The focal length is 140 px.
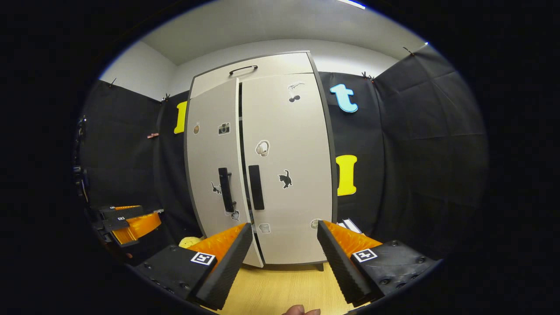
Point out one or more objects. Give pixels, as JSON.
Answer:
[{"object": "yellow ball", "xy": [190, 241]}]

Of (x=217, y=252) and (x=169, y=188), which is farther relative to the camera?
(x=169, y=188)

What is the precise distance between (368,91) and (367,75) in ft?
0.811

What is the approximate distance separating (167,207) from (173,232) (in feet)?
0.839

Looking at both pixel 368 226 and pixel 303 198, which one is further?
pixel 368 226

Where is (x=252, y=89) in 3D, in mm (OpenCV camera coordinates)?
(-95, -270, 402)

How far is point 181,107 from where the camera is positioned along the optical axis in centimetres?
80.3

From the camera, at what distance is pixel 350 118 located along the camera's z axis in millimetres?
901

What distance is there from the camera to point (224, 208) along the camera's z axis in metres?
0.375

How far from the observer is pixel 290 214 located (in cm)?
39.8

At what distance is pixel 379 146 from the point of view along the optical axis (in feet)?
2.922

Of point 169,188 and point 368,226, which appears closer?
point 169,188

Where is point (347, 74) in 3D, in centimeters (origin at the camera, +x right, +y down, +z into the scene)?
(58.2, -86.1, 91.0)

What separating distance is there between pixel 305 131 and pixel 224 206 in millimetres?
347

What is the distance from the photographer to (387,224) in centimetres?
77.3

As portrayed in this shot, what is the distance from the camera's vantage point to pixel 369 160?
898mm

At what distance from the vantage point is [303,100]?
39.7cm
